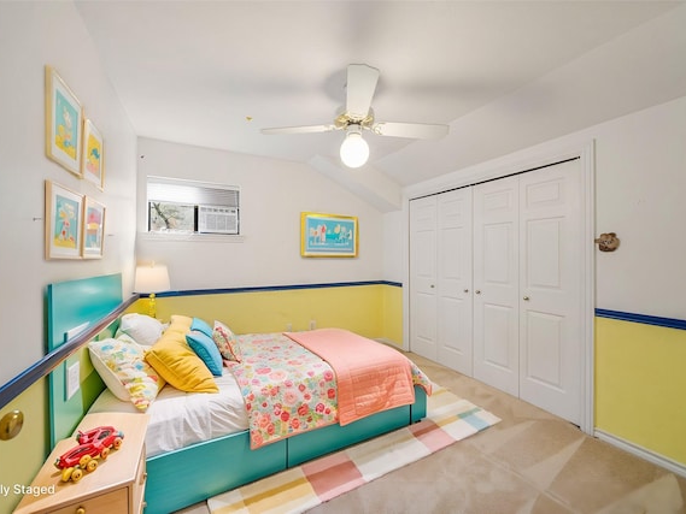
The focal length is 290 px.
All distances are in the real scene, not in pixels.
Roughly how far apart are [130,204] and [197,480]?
230 cm

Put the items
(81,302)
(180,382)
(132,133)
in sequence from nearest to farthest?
(81,302) < (180,382) < (132,133)

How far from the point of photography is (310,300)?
3810 mm

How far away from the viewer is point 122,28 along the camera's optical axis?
1.51m

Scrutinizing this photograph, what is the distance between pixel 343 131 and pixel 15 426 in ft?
9.34

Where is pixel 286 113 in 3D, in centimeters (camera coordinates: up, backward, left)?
(120, -244, 48)

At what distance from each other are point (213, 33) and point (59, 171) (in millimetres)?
1051

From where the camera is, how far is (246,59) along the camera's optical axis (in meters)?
1.77

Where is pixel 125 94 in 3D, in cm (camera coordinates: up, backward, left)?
(122, -213, 163)

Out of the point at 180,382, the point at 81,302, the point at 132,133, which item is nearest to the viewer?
the point at 81,302

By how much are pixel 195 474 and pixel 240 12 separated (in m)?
2.38

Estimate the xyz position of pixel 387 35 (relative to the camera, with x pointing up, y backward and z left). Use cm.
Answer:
(119, -159, -24)

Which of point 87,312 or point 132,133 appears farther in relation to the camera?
point 132,133

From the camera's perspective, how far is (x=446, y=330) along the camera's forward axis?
351 cm

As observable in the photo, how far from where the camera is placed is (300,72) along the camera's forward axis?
6.20 feet

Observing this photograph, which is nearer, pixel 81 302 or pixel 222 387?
pixel 81 302

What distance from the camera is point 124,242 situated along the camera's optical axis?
2.36 meters

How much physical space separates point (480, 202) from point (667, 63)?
1.53 m

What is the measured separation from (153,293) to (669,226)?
3949 millimetres

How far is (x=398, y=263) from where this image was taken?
418 centimetres

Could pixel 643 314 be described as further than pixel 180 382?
Yes

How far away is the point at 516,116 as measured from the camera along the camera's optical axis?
2.38m

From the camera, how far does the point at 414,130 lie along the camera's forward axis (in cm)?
205
